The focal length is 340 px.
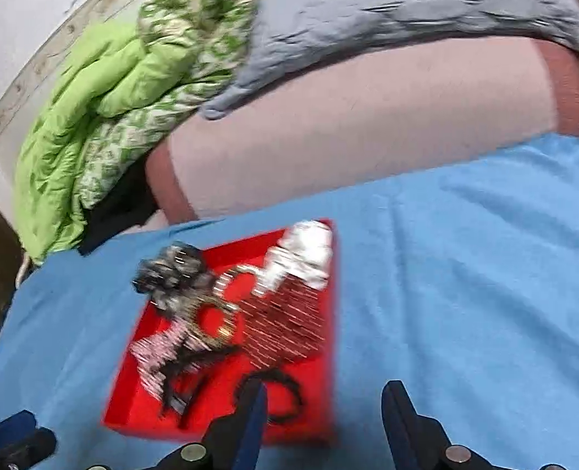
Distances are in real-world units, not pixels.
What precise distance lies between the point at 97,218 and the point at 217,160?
0.357 m

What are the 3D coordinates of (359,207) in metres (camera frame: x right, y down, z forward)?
(0.090, -0.037, 0.432)

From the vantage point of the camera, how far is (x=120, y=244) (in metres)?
0.624

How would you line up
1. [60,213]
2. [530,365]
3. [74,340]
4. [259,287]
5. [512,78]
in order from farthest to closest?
[60,213], [74,340], [512,78], [259,287], [530,365]

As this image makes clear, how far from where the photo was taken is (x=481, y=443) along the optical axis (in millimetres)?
166

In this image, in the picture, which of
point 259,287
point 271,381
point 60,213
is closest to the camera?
point 271,381

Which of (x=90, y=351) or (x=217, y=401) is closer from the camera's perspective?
(x=217, y=401)

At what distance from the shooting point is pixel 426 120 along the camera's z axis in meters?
0.442

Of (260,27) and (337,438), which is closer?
(337,438)

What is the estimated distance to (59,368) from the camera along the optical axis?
0.414m

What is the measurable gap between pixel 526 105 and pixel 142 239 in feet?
2.255

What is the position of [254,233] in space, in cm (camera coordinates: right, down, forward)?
(-5.0, -0.3, 49.3)

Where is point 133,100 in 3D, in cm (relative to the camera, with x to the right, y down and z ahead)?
(-28.2, -25.4, 53.4)

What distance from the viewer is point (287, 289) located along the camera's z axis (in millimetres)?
308

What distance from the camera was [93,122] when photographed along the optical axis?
0.627 meters

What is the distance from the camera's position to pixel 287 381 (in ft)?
0.813

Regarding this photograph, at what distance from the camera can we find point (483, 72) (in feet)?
1.297

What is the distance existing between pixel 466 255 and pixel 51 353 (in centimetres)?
63.1

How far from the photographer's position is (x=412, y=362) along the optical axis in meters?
0.239

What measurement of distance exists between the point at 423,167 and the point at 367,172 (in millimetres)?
86

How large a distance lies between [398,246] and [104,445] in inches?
15.46

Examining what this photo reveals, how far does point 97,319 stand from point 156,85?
390 mm

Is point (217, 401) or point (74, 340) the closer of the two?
point (217, 401)
